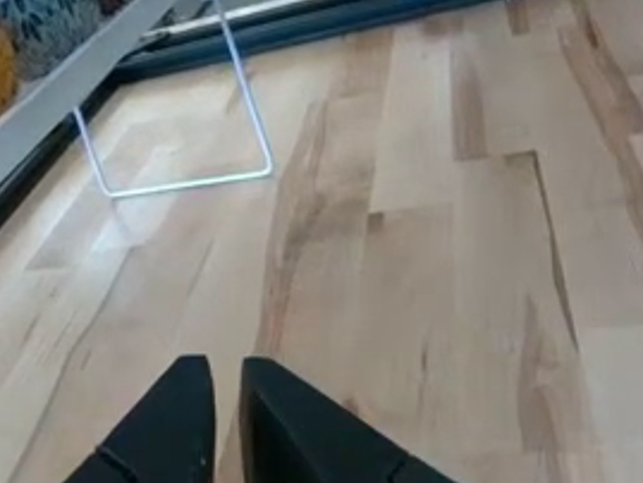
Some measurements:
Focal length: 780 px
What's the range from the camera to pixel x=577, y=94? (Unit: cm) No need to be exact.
It's 53 centimeters away.
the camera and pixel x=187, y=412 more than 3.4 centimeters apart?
yes
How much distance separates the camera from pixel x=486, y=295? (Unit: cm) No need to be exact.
37 centimeters.
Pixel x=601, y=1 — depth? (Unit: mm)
The depth is 655 millimeters.
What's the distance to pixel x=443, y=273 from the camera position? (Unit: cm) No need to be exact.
The camera is 39 centimeters from pixel x=443, y=273.
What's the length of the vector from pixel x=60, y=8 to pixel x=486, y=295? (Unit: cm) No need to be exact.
Approximately 22 centimeters.
